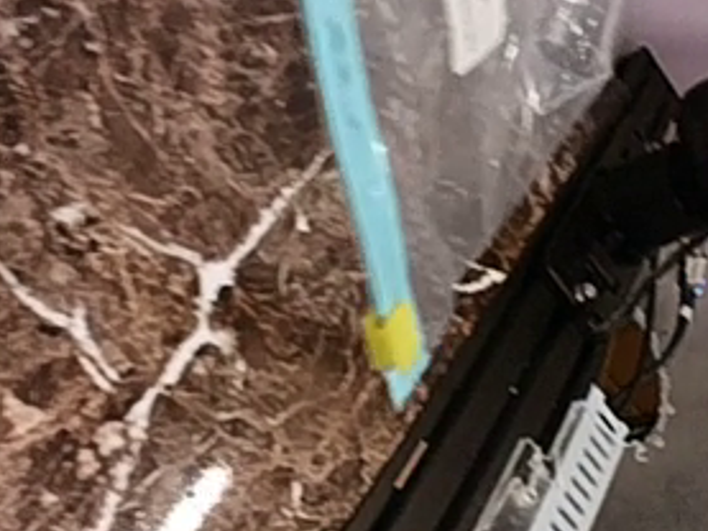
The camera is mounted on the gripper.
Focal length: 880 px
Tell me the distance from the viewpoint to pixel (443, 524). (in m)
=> 0.397
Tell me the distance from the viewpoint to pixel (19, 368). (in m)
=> 0.295
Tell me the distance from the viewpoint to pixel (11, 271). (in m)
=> 0.303
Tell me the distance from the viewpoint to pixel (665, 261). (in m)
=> 0.562
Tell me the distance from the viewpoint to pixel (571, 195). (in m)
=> 0.553
